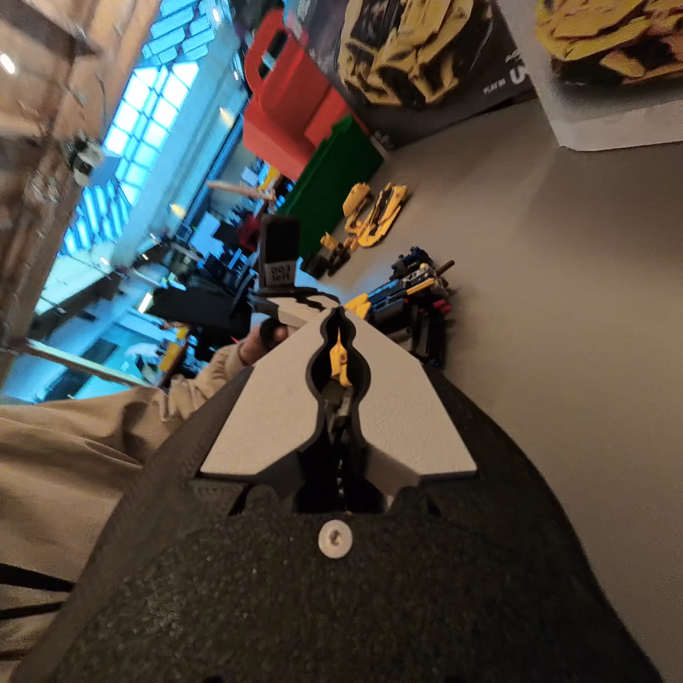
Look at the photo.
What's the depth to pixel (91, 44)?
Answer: It's 340.9 centimetres away.
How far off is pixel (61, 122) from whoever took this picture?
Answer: 374.1 centimetres from the camera.
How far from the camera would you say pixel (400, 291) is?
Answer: I'd say 22.6 centimetres.
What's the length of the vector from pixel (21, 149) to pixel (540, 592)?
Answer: ~594.9 centimetres
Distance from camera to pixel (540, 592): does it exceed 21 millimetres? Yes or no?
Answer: yes
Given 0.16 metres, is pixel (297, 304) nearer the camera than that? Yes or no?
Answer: no
